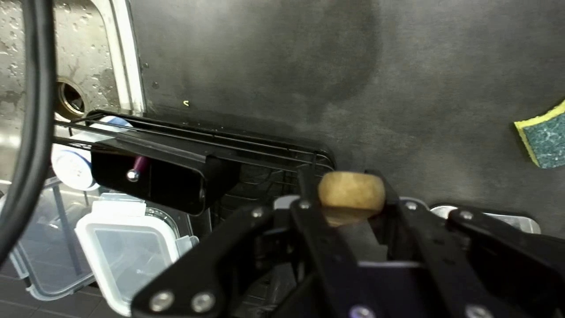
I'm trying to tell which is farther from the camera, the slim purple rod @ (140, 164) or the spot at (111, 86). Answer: spot at (111, 86)
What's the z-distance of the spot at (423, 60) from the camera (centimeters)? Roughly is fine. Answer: 40
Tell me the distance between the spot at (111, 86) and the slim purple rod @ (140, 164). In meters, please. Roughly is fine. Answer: 0.39
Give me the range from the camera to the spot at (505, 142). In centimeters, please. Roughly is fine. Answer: 43
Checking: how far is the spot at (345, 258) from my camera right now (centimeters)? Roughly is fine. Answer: 9
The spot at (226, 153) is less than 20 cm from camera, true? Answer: Nope
